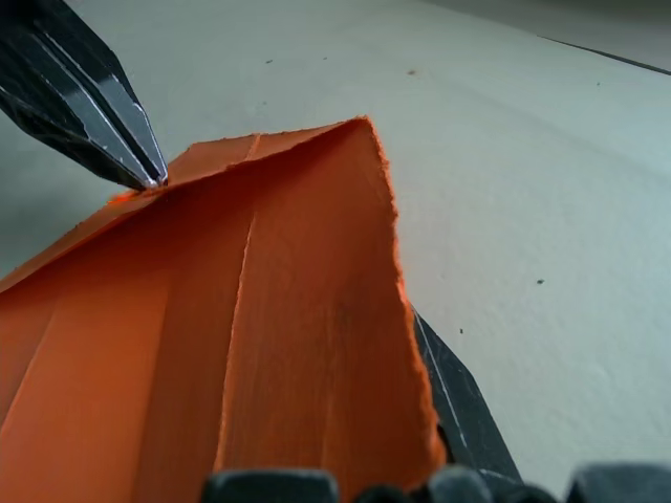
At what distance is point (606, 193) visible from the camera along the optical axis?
11.7cm

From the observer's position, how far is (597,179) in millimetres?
120

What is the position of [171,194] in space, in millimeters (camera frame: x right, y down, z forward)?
(-51, -17, 128)

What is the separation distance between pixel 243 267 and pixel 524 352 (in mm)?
70

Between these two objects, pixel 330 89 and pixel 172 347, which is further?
pixel 330 89

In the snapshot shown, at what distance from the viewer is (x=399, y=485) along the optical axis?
0.203 feet

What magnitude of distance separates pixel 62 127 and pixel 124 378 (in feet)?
0.22

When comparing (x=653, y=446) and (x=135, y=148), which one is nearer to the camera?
(x=653, y=446)

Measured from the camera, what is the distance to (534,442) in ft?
0.25

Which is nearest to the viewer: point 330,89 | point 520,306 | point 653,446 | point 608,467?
point 608,467

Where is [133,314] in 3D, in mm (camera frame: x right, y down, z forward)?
(-55, 18, 110)

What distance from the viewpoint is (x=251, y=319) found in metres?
0.10

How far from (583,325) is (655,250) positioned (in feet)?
0.10

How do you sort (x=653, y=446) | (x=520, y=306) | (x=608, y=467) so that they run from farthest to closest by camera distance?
(x=520, y=306) > (x=653, y=446) > (x=608, y=467)

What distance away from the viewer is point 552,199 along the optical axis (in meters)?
0.12

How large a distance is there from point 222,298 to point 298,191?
3.6cm

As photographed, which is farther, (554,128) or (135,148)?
(554,128)

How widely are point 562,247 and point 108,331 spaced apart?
12.3 centimetres

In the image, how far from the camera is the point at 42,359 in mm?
106

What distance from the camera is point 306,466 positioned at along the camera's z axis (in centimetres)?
7.4

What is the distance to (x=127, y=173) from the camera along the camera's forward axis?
11.2cm

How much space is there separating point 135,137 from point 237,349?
0.212 feet

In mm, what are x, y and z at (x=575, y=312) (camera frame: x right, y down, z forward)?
(56, 15, 94)
